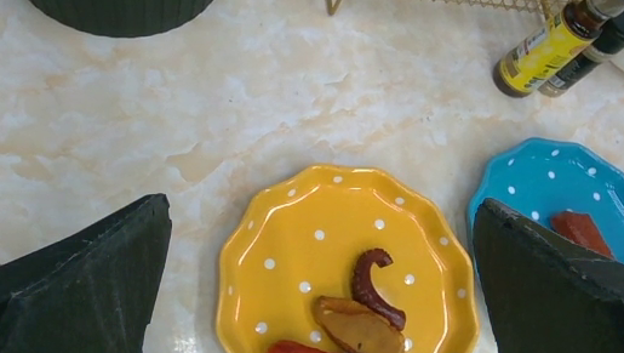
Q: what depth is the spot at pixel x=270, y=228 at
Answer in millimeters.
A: 392 mm
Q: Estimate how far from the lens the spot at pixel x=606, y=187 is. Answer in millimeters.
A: 482 mm
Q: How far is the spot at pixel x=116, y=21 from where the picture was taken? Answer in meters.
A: 0.398 m
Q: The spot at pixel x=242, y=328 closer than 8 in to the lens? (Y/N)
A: N
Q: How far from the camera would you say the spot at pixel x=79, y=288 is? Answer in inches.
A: 3.8 in
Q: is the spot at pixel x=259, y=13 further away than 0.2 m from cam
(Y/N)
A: Y
